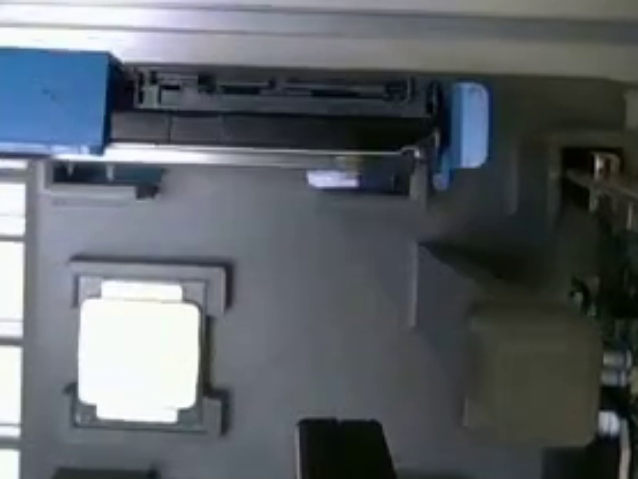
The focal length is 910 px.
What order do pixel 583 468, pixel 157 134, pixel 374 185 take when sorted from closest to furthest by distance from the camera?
pixel 157 134
pixel 583 468
pixel 374 185

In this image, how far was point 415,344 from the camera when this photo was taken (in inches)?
13.16

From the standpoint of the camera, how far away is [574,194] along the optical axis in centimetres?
29.3

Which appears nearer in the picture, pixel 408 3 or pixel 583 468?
pixel 583 468

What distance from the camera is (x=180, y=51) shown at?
1.078 ft

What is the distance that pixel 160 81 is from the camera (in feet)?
0.58

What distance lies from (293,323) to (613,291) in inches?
4.42

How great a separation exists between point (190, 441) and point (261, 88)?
0.628 ft

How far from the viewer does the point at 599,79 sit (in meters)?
0.33

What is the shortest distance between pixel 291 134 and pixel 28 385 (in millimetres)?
199

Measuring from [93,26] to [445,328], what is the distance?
17.2cm

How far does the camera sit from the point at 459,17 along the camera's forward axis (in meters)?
0.33

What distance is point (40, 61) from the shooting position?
0.565 feet

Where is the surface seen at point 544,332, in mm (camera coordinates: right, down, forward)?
(47, 19, 195)

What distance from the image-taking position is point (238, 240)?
1.079 ft

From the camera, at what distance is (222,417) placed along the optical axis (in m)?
0.33

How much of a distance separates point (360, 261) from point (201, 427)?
0.268ft

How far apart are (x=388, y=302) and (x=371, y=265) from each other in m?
0.01

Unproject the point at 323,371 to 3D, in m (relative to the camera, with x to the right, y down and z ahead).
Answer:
(0.001, 0.048, 0.334)

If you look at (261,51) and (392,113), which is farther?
(261,51)

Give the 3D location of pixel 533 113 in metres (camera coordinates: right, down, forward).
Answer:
(0.077, -0.046, 0.330)

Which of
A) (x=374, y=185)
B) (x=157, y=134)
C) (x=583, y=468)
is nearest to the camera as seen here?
(x=157, y=134)

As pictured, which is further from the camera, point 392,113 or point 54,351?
point 54,351
